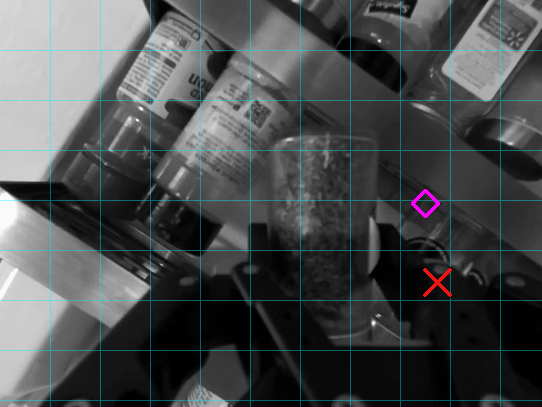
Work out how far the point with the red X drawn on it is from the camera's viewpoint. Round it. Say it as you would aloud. five inches
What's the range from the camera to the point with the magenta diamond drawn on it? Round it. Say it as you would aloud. ten inches
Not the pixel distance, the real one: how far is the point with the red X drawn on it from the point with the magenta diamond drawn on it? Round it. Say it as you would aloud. five inches
